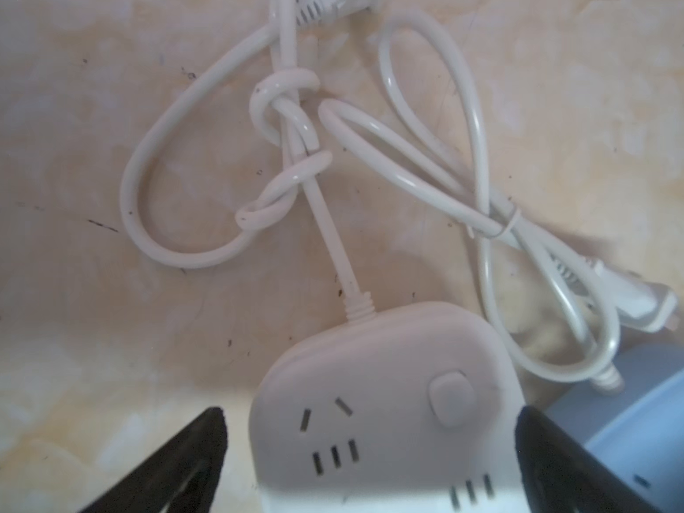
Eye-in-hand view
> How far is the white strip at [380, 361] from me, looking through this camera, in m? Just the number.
0.105
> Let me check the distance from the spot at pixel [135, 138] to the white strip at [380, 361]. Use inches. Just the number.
5.5
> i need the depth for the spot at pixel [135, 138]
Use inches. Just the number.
5.6
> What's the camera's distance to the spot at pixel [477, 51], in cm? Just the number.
13.9
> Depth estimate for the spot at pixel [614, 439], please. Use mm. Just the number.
102
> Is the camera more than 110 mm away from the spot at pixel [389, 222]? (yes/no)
Yes.
